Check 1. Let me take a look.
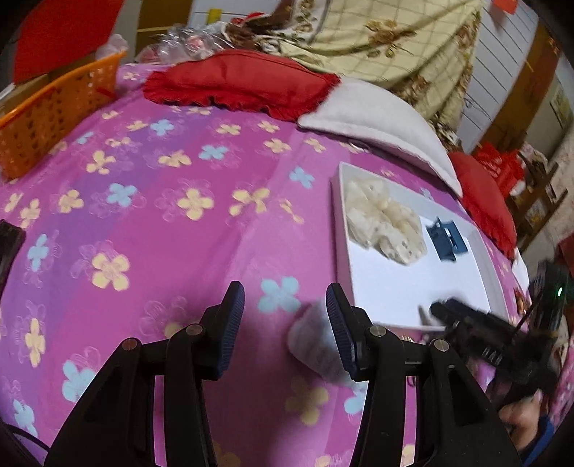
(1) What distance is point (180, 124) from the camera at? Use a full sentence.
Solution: Point (180, 124) is at a depth of 11.5 inches.
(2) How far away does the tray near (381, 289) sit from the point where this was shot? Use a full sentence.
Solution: Along the camera's viewing axis, the tray near (381, 289) is 8.3 inches out.
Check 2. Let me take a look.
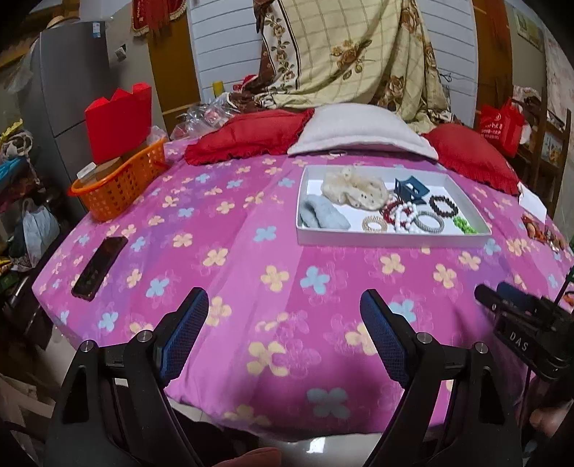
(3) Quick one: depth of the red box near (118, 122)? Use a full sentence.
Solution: In camera coordinates, the red box near (118, 122) has a depth of 14.9 inches.
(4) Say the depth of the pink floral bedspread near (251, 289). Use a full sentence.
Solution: The depth of the pink floral bedspread near (251, 289) is 10.8 inches.
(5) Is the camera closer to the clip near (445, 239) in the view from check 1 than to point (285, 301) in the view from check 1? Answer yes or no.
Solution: no
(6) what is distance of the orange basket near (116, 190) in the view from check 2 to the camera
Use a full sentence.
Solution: The estimated depth of the orange basket near (116, 190) in the view from check 2 from the camera is 16.4 inches.
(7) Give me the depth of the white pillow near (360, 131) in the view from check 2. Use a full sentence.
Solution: In camera coordinates, the white pillow near (360, 131) in the view from check 2 has a depth of 21.0 inches.
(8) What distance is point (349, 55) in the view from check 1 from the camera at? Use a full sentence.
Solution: Point (349, 55) in the view from check 1 sits 26.2 inches from the camera.
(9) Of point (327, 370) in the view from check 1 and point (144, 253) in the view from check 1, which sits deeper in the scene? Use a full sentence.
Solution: When point (327, 370) in the view from check 1 and point (144, 253) in the view from check 1 are compared by camera distance, the farther is point (144, 253) in the view from check 1.
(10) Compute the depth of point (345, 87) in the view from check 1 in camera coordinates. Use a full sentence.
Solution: Along the camera's viewing axis, point (345, 87) in the view from check 1 is 16.0 inches out.
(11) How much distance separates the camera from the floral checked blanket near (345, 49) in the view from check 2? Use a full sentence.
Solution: The camera sees the floral checked blanket near (345, 49) in the view from check 2 at a depth of 30.3 inches.
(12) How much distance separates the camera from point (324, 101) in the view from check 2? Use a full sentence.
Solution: The distance from the camera to point (324, 101) in the view from check 2 is 34.8 inches.
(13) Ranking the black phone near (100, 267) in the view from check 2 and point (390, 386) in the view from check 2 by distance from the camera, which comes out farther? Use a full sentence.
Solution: Measured from the camera, the farther of the black phone near (100, 267) in the view from check 2 and point (390, 386) in the view from check 2 is the black phone near (100, 267) in the view from check 2.
